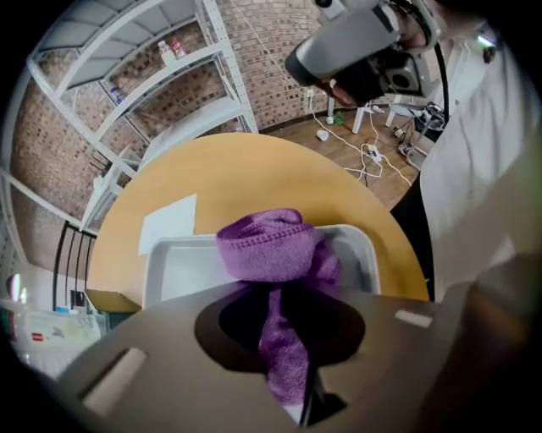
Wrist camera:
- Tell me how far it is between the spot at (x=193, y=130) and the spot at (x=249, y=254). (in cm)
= 95.4
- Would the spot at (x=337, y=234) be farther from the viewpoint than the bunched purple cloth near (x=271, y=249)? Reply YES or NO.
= YES
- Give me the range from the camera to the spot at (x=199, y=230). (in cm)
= 16.8
